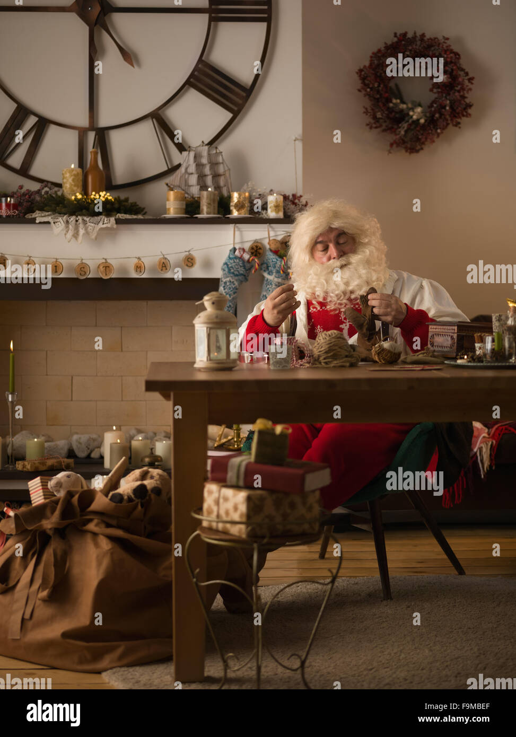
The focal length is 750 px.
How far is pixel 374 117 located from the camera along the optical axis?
430 centimetres

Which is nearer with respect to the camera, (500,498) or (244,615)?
(244,615)

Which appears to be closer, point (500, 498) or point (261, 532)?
point (261, 532)

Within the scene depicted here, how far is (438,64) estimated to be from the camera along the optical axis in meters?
4.22

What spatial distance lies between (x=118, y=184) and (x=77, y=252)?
1.48ft

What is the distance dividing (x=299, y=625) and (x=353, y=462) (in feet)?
1.67

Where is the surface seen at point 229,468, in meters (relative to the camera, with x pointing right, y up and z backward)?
(-0.06, -0.21, -1.54)

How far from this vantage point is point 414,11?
4.33 meters

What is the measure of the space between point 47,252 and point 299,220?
131 centimetres

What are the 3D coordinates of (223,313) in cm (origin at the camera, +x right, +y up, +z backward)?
(-8, 14, -183)

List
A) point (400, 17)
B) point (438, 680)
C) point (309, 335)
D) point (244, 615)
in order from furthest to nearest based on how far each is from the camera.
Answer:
point (400, 17)
point (309, 335)
point (244, 615)
point (438, 680)

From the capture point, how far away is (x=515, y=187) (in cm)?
446

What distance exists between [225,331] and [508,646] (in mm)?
1119

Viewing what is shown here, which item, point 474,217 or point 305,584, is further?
point 474,217

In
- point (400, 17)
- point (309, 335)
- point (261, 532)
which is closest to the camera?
point (261, 532)

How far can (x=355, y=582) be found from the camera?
256 centimetres

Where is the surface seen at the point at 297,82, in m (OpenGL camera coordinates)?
(0.20, 1.45, -3.78)

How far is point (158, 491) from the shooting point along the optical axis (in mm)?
2025

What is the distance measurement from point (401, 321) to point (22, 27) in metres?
2.66

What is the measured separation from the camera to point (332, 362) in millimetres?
1956

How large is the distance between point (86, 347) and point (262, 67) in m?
1.71

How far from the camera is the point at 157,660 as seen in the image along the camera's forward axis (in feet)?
6.05

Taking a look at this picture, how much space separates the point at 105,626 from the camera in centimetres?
184
